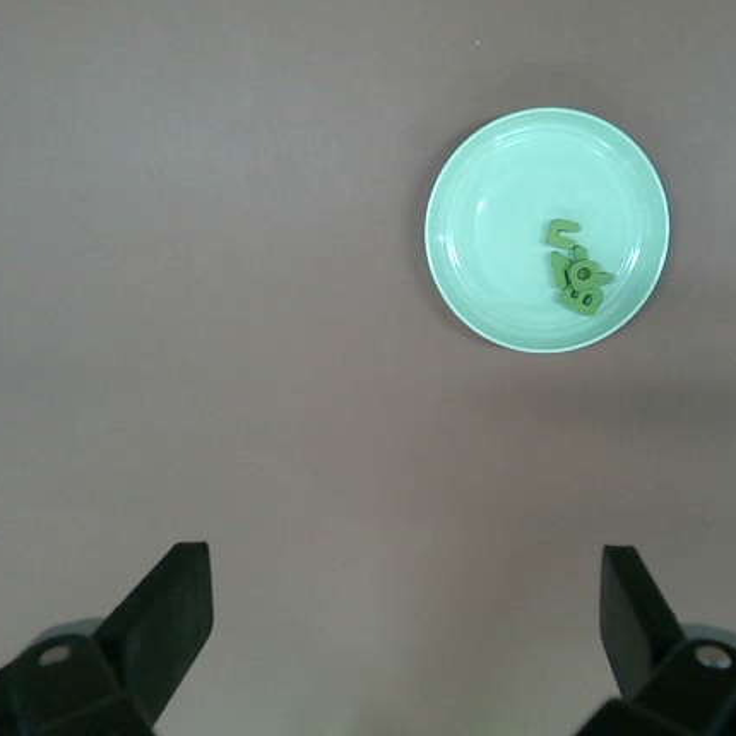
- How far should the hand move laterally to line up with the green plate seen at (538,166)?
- right: 86 mm
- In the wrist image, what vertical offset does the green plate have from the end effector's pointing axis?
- up: 166 mm
